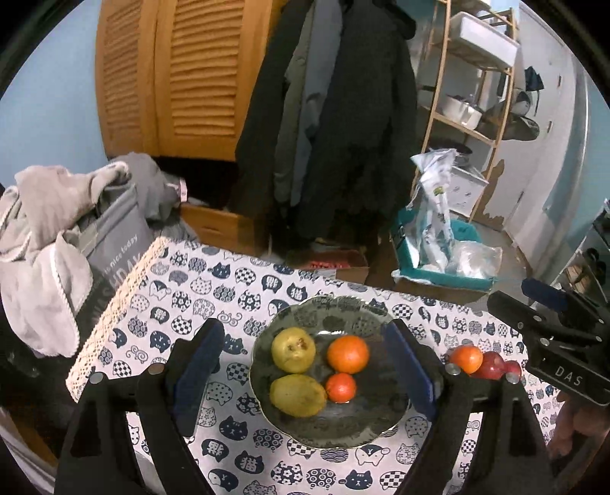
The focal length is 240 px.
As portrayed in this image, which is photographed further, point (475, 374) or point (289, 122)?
point (289, 122)

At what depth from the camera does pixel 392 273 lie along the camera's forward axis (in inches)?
22.87

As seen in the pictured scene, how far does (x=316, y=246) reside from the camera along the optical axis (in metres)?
0.900

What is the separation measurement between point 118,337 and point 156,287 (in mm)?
128

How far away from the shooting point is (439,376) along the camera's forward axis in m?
0.068

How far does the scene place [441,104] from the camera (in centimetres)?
63.5

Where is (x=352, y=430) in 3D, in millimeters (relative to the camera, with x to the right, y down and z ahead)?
(73, 257, 271)

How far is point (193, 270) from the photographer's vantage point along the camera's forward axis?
43.1 cm

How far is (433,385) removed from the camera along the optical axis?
65 mm

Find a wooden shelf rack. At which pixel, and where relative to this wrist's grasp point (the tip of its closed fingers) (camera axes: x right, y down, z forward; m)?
(472,95), offset (0.759, -0.759, 0.513)

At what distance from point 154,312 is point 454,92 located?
1283 millimetres

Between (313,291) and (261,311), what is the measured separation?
0.337 feet

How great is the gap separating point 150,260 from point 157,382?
1.473 ft

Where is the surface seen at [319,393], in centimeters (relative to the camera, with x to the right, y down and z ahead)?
(2.1, 18.0, 27.1)

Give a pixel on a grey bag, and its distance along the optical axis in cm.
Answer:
(114,243), 37.8 cm

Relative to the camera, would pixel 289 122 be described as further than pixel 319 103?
Yes

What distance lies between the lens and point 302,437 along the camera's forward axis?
258 mm

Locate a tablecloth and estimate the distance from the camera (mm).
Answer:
(236,289), 418 mm

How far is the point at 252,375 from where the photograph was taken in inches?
11.26

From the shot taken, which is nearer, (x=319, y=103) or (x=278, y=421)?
(x=278, y=421)
